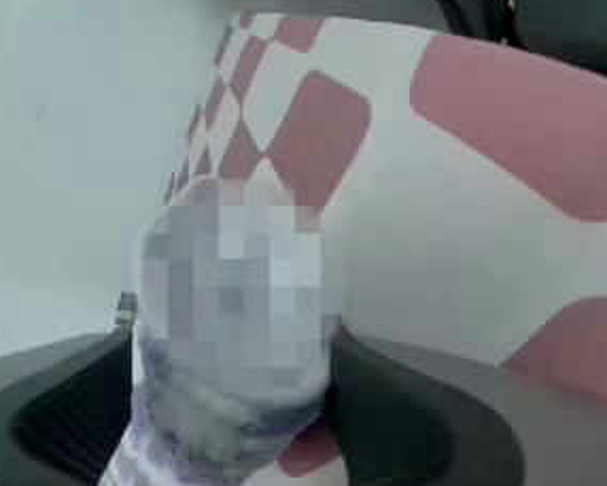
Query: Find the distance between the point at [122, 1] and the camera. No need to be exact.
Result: 0.37 meters.
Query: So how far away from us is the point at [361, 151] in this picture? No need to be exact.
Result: 0.13 meters.
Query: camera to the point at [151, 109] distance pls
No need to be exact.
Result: 0.51 meters.
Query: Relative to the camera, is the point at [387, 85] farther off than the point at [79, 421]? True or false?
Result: True.
